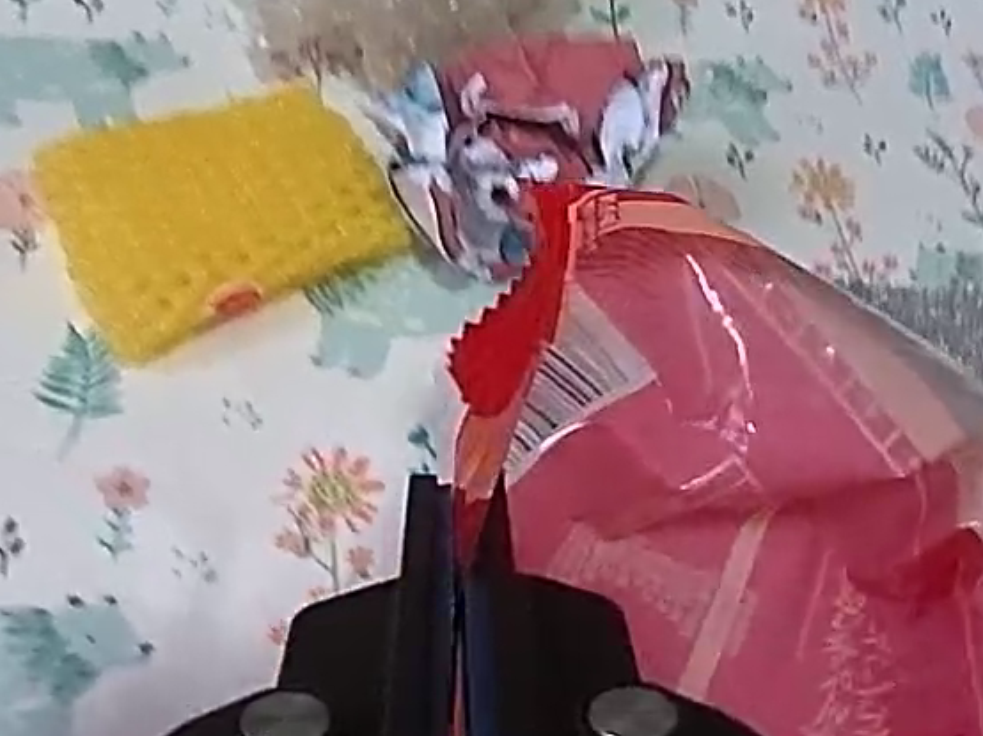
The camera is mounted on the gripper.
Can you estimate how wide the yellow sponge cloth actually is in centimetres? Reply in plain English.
Roughly 7.6 centimeters.
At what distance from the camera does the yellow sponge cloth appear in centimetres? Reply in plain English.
I'd estimate 24.4 centimeters.
